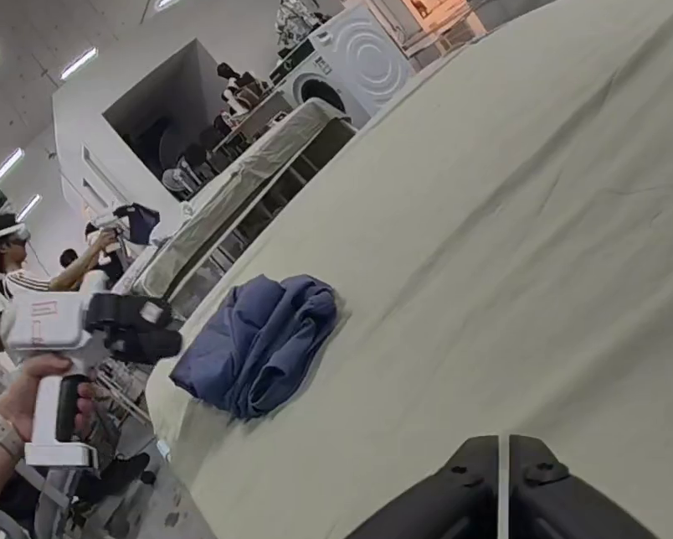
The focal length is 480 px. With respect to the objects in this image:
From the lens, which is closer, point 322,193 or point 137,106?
point 322,193

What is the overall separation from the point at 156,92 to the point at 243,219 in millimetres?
6407

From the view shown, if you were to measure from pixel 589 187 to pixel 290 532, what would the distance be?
33.4cm

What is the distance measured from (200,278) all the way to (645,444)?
187.6cm

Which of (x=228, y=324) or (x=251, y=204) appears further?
(x=251, y=204)

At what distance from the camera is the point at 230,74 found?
607.5 cm

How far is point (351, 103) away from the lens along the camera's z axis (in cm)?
280.2

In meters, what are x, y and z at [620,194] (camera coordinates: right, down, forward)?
(0.194, -0.053, 0.284)

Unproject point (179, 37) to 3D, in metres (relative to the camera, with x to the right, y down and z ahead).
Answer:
(-2.703, -3.468, 6.856)

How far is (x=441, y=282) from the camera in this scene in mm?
379

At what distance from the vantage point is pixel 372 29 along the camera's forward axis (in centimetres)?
282.5

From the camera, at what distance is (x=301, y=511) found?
12.24 inches

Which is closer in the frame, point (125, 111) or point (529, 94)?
point (529, 94)

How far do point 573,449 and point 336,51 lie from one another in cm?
284.9

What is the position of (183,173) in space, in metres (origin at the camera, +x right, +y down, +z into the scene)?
(-2.335, -1.355, 6.937)

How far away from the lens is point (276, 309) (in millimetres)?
479

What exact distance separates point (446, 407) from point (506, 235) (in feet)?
0.509

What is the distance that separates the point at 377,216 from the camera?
61.4 cm

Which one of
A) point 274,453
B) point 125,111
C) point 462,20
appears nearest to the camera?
point 274,453

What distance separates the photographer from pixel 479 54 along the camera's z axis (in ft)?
3.197

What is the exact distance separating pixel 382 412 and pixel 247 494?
0.153 metres

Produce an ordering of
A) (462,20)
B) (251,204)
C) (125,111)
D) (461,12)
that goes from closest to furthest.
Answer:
(251,204), (462,20), (461,12), (125,111)

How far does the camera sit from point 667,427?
0.158 meters
